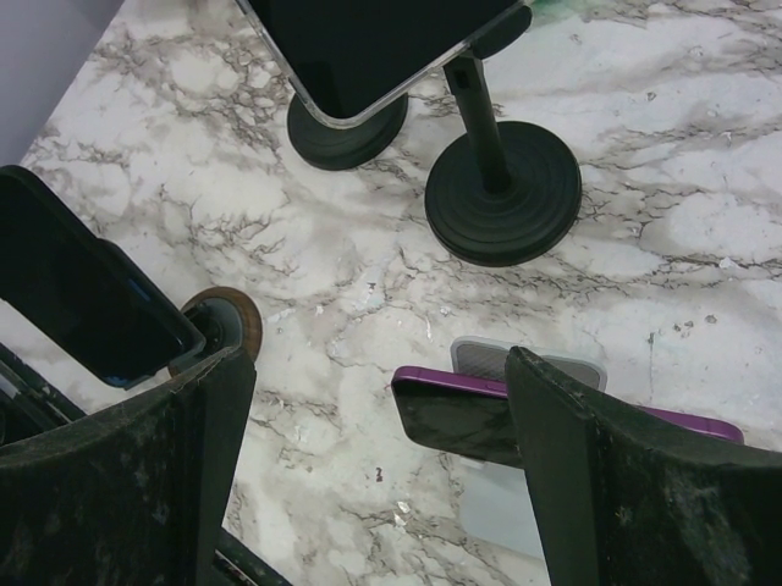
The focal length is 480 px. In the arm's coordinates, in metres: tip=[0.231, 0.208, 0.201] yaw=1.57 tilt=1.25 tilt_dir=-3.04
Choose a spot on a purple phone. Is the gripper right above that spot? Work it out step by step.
Purple phone: at (451, 421)
Where the gripper would land: (440, 397)
Gap right in the image ≈ -0.001 m
Gap up in the image ≈ -0.009 m
Image right, in the arm's axes = (cos(yaw), sin(yaw)) = (cos(1.57), sin(1.57)) = (0.001, 1.000)
Image up, in the arm's axes = (-sin(yaw), cos(yaw)) = (-1.000, 0.001)
Move = gap right * image right + gap up * image up = -0.001 * (0.001, 1.000) + (-0.009) * (-1.000, 0.001) = (0.009, -0.001) m
New position = tip + move = (0.231, 0.208) + (0.009, -0.001) = (0.240, 0.207) m
Length of the move = sqrt(0.009^2 + (-0.001)^2) = 0.009 m
Lined up (within 0.02 m)? 0.009 < 0.02, so yes
